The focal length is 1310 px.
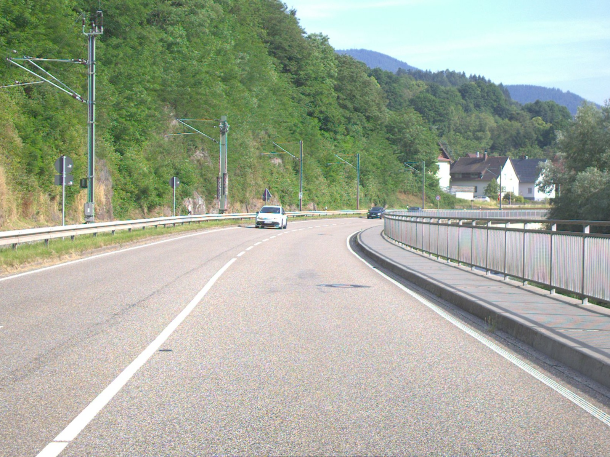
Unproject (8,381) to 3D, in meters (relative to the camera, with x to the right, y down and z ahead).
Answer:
(-2.50, 1.29, 11.08)

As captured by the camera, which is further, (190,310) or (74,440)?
(190,310)

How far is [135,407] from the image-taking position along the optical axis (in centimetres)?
971

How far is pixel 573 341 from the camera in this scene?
44.1ft

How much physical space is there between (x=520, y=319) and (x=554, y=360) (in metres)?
3.00

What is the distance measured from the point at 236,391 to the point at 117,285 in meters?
13.8

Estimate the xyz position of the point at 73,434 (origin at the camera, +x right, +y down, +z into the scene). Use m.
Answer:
(-1.52, 1.34, 8.59)

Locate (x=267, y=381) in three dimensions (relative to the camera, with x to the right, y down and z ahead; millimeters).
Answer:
(-323, 1313, 11308)

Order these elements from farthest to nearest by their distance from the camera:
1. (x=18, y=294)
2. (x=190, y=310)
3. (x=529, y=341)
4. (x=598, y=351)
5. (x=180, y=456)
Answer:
(x=18, y=294) > (x=190, y=310) > (x=529, y=341) > (x=598, y=351) > (x=180, y=456)

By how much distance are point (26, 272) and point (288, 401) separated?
1810 centimetres

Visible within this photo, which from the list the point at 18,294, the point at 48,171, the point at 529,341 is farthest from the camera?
the point at 48,171

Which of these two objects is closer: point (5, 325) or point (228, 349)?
point (228, 349)

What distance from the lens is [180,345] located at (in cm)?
1424

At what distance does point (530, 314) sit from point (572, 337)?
117 inches

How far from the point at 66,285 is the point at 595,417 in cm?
1588

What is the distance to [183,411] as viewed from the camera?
9.65 m

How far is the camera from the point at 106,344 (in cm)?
1415

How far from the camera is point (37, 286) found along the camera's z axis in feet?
76.9

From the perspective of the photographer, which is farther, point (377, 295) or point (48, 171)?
point (48, 171)

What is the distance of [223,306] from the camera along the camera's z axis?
65.5ft

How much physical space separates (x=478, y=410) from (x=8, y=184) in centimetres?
5752

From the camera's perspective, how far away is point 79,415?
9.32 meters

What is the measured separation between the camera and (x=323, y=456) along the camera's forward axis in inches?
313
